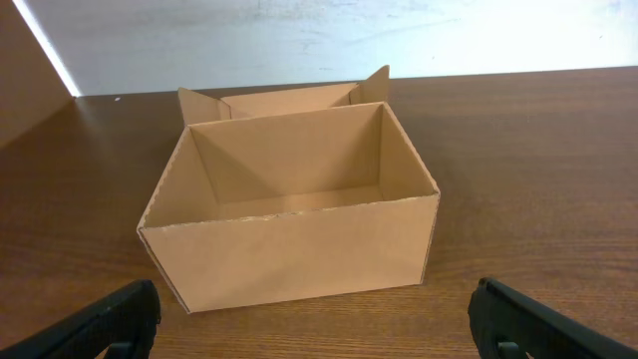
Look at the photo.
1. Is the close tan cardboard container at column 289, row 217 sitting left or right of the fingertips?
My answer: left.
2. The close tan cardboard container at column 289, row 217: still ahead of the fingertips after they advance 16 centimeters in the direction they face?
nope
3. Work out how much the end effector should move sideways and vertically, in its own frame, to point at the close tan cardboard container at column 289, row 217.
It's 1.9 centimeters left and 4.1 centimeters down.
